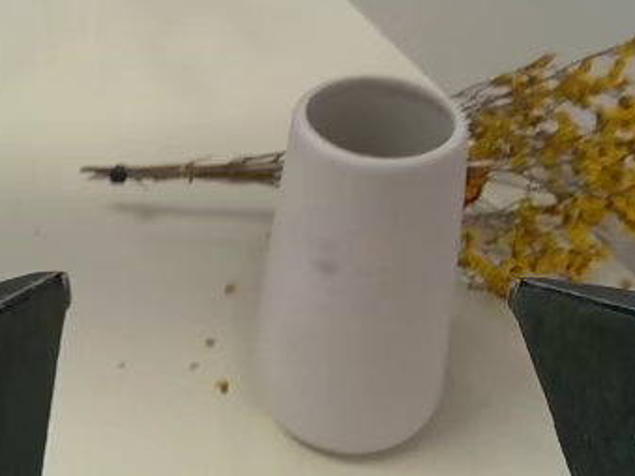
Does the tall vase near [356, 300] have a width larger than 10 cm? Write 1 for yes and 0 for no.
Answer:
0
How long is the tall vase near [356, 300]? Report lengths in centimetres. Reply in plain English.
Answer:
It's about 14.9 cm long.
